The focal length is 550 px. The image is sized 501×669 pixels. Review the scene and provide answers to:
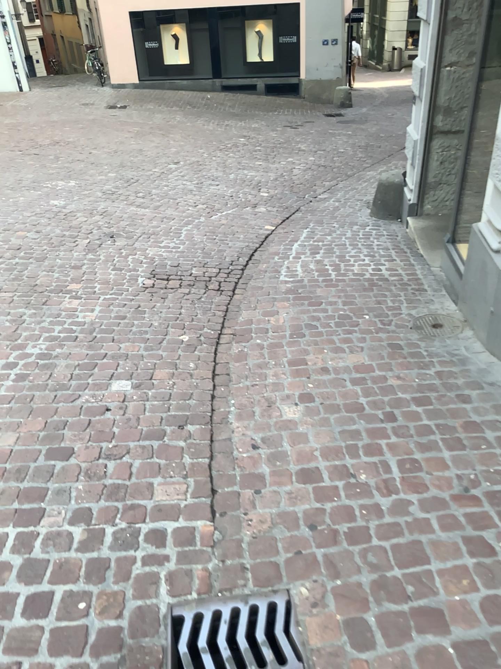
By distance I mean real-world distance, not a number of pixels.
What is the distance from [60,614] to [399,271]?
3.09 m

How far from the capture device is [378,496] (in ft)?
6.51

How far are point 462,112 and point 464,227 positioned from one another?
88 centimetres

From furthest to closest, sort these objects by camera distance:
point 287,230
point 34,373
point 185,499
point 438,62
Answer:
point 287,230 → point 438,62 → point 34,373 → point 185,499

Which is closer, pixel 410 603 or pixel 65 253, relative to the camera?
pixel 410 603

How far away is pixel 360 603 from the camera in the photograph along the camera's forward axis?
1632 millimetres

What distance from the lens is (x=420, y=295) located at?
11.6 feet

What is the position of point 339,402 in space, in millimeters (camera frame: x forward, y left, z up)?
(2516, -408, -341)

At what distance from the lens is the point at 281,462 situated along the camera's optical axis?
2.19 m

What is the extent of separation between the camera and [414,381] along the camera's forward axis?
262cm

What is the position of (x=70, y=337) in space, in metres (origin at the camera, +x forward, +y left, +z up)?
(3.16, 1.02, -0.06)

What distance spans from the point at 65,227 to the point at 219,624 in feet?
13.5

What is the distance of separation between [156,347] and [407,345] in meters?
1.36

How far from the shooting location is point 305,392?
2613 millimetres

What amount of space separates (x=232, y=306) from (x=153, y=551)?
1.95 meters

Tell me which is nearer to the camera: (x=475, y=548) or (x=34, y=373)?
(x=475, y=548)

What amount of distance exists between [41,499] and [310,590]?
40.2 inches

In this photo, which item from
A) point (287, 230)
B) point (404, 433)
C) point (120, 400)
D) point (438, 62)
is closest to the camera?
point (404, 433)

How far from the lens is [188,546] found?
6.09 ft

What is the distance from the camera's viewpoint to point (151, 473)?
2160mm

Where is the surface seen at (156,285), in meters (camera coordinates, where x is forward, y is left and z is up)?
(3.87, 0.65, 0.30)

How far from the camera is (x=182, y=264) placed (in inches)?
167

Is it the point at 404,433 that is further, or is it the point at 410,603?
the point at 404,433
